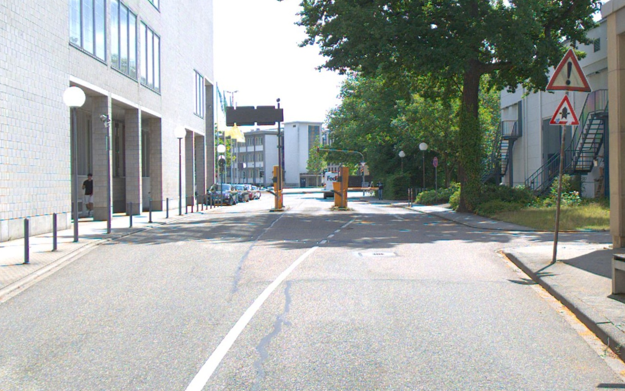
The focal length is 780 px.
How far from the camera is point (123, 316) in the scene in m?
9.19

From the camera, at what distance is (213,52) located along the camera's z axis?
6429 cm

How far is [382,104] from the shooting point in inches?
2844

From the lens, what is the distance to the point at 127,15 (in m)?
35.4

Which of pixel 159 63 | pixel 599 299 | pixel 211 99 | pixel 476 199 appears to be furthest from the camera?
pixel 211 99

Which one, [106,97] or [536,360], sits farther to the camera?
[106,97]

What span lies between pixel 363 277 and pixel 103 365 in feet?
20.2

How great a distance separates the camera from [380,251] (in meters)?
17.2

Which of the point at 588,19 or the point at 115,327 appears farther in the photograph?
the point at 588,19

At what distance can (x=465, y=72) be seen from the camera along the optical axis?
33855 millimetres

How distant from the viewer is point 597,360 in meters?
6.66

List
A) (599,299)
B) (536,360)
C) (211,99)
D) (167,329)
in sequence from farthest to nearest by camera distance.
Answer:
(211,99), (599,299), (167,329), (536,360)

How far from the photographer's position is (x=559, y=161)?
1739 inches

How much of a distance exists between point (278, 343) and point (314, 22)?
32.0m

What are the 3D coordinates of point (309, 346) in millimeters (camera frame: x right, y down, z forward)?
(-29, 1322, 7289)

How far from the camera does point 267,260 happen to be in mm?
15379

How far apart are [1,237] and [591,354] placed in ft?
57.9

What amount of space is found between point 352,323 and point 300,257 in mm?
7233

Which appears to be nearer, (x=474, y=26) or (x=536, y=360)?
(x=536, y=360)

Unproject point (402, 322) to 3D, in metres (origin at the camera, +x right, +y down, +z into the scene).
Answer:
(0.96, 1.29, 8.37)

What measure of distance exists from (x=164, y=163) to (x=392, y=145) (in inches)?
1395

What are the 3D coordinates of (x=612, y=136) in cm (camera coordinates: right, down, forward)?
(638, -119, 1633)

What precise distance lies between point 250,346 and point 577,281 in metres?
5.67
